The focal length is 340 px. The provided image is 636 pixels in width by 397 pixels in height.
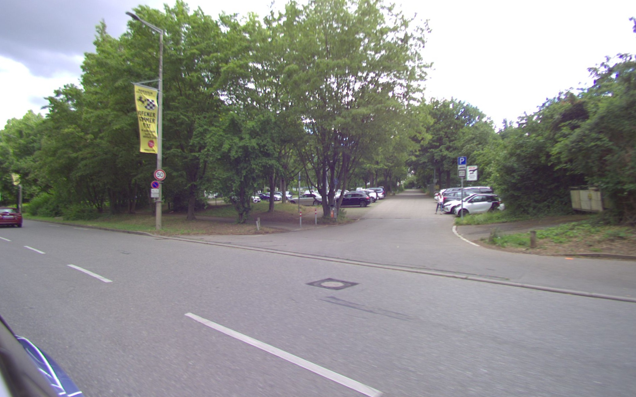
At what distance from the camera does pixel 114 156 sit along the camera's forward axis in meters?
25.0

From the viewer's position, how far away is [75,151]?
26001 mm

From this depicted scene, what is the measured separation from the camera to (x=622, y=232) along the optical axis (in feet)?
31.4

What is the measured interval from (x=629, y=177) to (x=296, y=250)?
10239mm

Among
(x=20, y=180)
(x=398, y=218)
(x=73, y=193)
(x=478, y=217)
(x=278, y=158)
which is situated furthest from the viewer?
(x=20, y=180)

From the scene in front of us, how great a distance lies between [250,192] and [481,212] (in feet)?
41.1

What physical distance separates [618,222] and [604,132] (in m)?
2.78

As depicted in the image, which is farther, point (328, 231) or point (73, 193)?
point (73, 193)

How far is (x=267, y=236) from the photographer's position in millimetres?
15774

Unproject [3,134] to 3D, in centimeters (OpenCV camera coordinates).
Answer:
(-5115, -1011, 5384)

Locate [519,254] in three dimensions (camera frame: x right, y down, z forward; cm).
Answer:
(572, 153, 961)

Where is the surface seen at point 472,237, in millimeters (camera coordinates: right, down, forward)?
(6076, 1480, 13281)

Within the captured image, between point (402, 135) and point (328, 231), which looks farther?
point (402, 135)

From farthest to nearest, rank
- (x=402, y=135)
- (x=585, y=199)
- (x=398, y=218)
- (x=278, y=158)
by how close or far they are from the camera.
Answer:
(x=398, y=218)
(x=402, y=135)
(x=278, y=158)
(x=585, y=199)

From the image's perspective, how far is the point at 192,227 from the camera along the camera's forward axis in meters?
19.6

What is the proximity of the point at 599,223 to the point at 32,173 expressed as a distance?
49276mm

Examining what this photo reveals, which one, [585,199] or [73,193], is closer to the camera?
[585,199]

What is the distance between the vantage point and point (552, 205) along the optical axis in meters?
16.4

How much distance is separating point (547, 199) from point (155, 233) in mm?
19783

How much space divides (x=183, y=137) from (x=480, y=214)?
1829cm

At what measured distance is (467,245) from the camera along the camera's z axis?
11.6 m

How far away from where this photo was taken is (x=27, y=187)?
174 ft

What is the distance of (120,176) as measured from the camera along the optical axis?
27623mm
